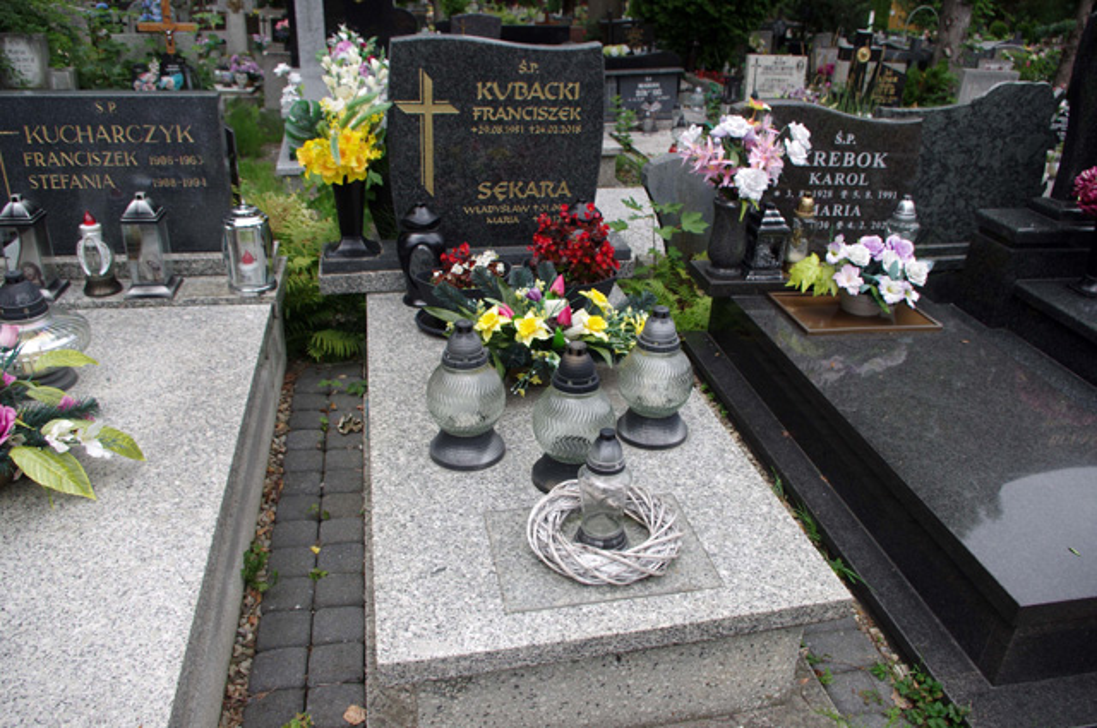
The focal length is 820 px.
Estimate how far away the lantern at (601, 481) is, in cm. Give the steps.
Endpoints: (604, 428), (602, 550)
Physical size ≈ 24.2 cm
Apparent size = √((604 − 602)² + (550 − 428)²) = 122 px
Distance from the camera = focal length × physical size / apparent size = 820 × 24.2 / 122 = 162.7 cm
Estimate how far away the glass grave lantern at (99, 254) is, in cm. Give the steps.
Endpoints: (85, 212), (106, 297)
Physical size ≈ 27.5 cm
Apparent size = √((106 − 85)² + (297 − 212)²) = 88 px
Distance from the camera = focal length × physical size / apparent size = 820 × 27.5 / 88 = 256.2 cm
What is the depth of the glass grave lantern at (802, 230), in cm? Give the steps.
Endpoints: (805, 194), (791, 265)
Physical size ≈ 25.6 cm
Apparent size = √((805 − 791)² + (265 − 194)²) = 72 px
Distance from the camera = focal length × physical size / apparent size = 820 × 25.6 / 72 = 291.6 cm
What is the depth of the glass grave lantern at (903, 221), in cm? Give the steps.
Endpoints: (909, 194), (909, 241)
Physical size ≈ 18.7 cm
Apparent size = 241 − 194 = 47 px
Distance from the camera = focal length × physical size / apparent size = 820 × 18.7 / 47 = 326.3 cm
